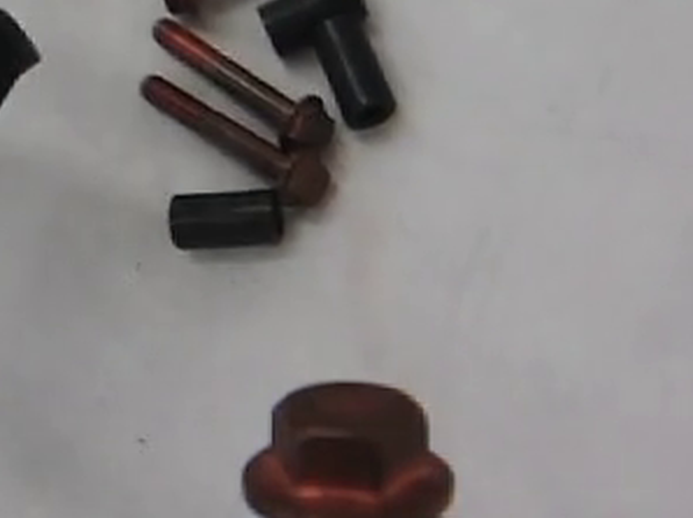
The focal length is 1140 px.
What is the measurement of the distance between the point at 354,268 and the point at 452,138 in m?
0.053

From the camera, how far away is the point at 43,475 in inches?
14.03

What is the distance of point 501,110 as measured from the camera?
36.8 centimetres

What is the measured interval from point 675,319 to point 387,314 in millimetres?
85

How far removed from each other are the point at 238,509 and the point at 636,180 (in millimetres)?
157

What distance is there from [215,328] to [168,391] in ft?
0.079

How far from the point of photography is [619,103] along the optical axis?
0.363 m

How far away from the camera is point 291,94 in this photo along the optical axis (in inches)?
14.98

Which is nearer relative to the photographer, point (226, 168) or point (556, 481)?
point (556, 481)

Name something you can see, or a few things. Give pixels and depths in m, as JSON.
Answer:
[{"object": "copper bolt", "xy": [347, 456], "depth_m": 0.102}]

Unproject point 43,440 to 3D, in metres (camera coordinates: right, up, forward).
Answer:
(-0.095, -0.057, 0.360)

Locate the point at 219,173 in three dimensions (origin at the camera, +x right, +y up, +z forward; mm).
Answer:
(-42, 28, 376)

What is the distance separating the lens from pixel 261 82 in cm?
37.4

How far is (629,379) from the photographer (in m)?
0.337

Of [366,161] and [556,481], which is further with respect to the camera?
[366,161]

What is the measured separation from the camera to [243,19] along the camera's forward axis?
39.1 cm

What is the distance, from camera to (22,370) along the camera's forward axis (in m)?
0.367
